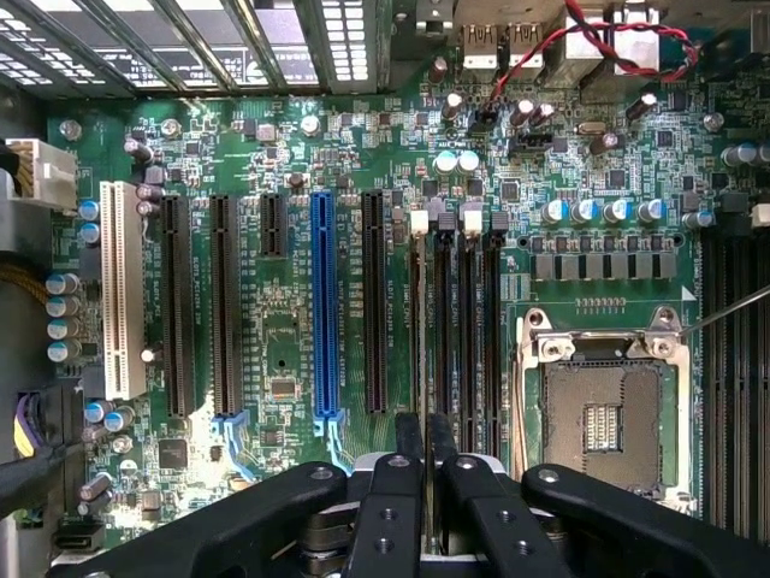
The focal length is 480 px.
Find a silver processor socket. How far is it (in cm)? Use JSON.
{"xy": [602, 416], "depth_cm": 19.8}
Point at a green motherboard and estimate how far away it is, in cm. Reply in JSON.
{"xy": [302, 145], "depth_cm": 19.5}
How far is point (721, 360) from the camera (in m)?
0.197
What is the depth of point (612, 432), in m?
0.198
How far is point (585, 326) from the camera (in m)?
0.198
